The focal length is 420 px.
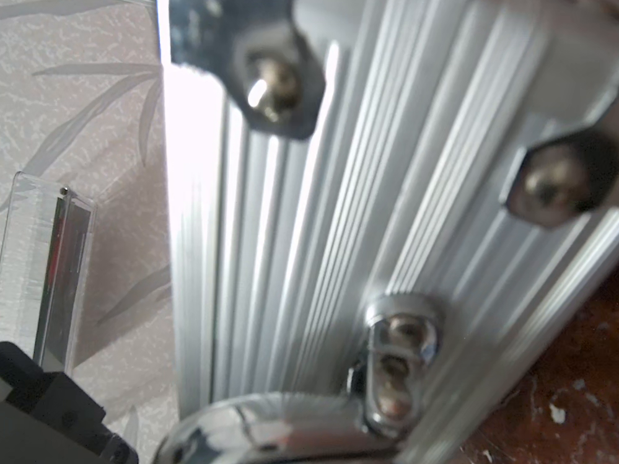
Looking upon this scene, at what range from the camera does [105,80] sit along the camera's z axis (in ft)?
2.219

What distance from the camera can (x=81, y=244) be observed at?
610mm

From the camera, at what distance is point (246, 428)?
0.061 meters

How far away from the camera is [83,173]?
2.156ft

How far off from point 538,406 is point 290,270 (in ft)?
0.369

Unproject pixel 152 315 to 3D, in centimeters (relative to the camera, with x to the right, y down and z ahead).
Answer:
(-23.5, 12.0, 64.7)

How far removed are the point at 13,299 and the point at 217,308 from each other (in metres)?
0.551

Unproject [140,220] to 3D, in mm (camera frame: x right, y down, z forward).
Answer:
(-250, -12, 661)

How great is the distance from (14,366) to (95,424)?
3.5 centimetres

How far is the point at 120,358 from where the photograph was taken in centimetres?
63.4

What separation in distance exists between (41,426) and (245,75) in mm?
112

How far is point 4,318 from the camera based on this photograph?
50.8 cm

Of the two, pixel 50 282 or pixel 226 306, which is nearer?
pixel 226 306

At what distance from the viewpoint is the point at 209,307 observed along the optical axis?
0.235ft

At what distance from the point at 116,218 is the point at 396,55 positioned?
26.63 inches

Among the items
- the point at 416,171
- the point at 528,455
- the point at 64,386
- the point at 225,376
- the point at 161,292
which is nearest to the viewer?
the point at 416,171

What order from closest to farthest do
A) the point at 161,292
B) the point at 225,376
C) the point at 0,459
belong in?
the point at 225,376 → the point at 0,459 → the point at 161,292

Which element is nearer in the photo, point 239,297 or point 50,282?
point 239,297

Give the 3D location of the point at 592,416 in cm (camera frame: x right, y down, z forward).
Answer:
(8.0, 4.9, 10.6)

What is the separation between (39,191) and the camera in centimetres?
53.4

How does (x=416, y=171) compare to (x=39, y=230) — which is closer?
(x=416, y=171)

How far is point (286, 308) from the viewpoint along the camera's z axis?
0.068 meters

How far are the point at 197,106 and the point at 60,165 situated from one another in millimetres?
693
